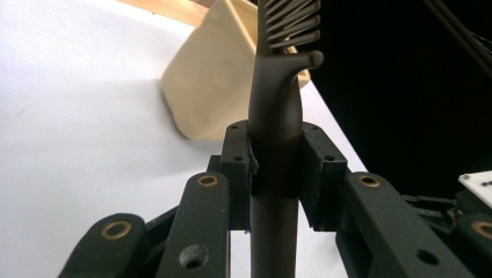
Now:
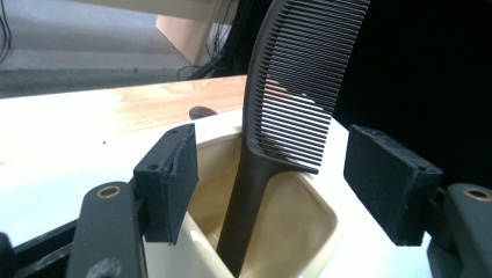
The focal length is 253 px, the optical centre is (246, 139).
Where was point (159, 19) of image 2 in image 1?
out of view
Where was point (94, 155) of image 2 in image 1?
[146, 18]
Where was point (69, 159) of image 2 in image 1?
[130, 11]
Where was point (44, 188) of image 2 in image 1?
[114, 18]
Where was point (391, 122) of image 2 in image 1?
[360, 127]
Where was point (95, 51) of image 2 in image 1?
out of view
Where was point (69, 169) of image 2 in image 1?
[129, 17]
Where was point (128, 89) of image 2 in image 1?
out of view
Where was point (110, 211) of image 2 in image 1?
on the gripper
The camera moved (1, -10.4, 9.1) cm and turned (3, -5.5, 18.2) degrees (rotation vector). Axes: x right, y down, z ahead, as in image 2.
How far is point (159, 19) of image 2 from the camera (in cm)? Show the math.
Same point in image 1: out of view, so can't triangulate
Depth: about 203.7 cm
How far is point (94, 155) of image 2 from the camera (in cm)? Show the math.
Same point in image 1: (146, 18)
Lens distortion: small
With the camera's turn undone = (146, 18) rotated by (-3, 5.5, -18.2) degrees = (146, 69)
Disparity in y = 69 - 155 = -86 px
Pixels from centre = 69 - 139 = -70 px
Depth = (focal length * move down - pixels from centre * move ahead) / disparity = (253 * (-10.4) - (-70) * 9.1) / (-86) = (-2631.2 - (-637)) / (-86) = -1994.2 / (-86) = 23.2 cm
